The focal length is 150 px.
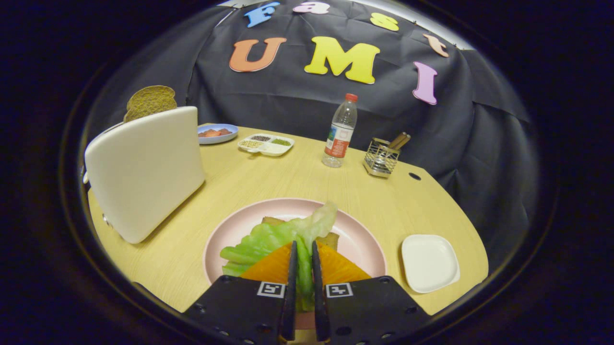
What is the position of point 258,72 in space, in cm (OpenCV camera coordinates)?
(-27.5, -60.9, 58.7)

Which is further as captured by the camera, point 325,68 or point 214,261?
point 325,68

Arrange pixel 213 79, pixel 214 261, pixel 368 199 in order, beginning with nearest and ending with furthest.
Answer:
pixel 214 261 < pixel 368 199 < pixel 213 79

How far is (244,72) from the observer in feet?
1.898

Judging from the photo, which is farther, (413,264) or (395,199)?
(395,199)

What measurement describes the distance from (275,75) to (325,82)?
0.835 feet

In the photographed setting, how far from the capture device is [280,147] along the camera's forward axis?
0.460 metres

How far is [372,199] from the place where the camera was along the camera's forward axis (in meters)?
0.331

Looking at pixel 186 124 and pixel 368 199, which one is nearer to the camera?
pixel 186 124

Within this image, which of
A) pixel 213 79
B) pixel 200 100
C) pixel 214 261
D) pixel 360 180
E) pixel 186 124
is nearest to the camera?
pixel 214 261

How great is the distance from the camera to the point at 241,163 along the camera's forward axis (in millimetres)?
369

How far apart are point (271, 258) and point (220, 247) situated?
92 millimetres

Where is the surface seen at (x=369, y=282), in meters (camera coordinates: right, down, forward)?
(0.033, 0.070, 0.061)

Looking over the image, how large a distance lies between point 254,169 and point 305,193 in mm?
145

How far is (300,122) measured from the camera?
71.4 cm

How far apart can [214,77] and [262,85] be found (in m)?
0.337

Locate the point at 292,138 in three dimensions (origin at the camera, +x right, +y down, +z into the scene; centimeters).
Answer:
(-7.9, -18.0, 63.8)

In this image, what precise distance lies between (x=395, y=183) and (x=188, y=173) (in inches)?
20.35

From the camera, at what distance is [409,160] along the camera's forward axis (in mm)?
755

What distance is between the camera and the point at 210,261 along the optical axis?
0.115 meters

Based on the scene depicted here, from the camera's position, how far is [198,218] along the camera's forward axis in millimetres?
185

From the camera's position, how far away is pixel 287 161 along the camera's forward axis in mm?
431

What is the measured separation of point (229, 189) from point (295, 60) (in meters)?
0.760
